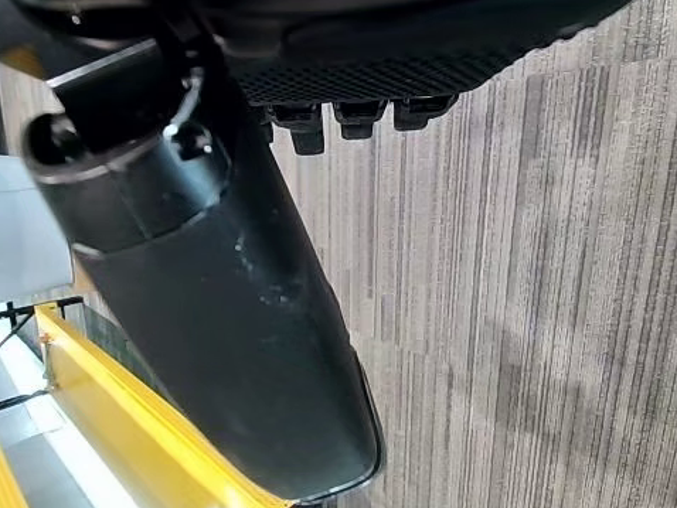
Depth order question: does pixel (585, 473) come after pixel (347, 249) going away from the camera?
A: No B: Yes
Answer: A
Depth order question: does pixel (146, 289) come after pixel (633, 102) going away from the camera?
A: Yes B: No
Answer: B
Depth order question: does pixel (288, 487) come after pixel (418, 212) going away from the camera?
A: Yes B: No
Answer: B
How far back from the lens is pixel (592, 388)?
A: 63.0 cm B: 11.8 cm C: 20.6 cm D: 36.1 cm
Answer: A
